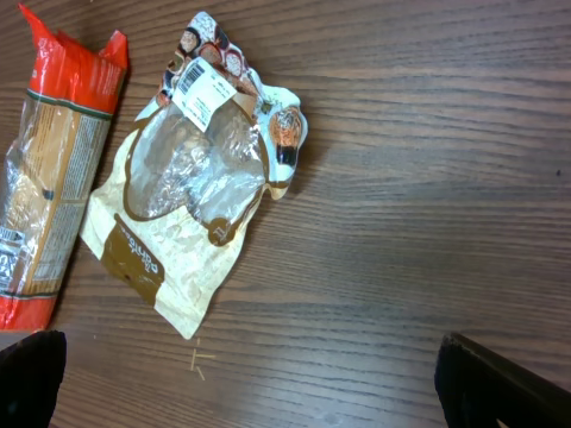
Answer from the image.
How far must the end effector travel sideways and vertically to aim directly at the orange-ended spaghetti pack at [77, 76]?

Left: 134 millimeters, up: 43 millimeters.

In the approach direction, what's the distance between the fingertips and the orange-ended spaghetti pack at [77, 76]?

Approximately 244 millimeters.

